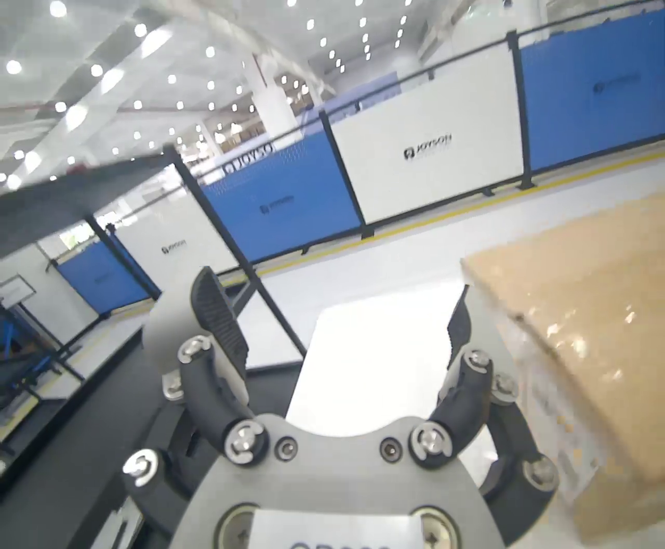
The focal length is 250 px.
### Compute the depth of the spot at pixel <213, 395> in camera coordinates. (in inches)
2.6

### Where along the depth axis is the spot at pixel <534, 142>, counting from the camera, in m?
1.978

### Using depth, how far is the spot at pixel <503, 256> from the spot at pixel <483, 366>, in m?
0.238

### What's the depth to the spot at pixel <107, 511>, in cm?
25.9

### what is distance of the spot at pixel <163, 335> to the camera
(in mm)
75

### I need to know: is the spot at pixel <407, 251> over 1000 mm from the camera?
yes

